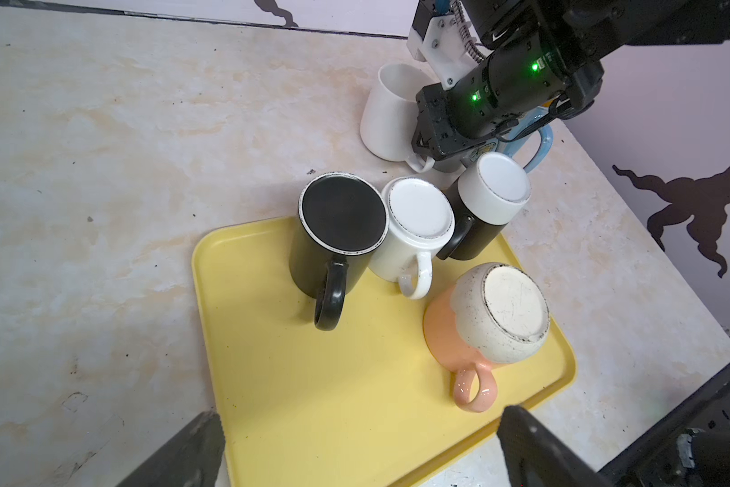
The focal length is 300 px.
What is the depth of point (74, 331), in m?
0.251
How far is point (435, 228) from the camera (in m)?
0.299
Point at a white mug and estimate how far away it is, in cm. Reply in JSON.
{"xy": [416, 203], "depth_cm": 30.6}
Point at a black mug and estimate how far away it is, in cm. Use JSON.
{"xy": [338, 237], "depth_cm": 24.6}
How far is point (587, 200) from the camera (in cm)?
53.2
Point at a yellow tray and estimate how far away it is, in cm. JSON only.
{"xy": [344, 422], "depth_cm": 27.3}
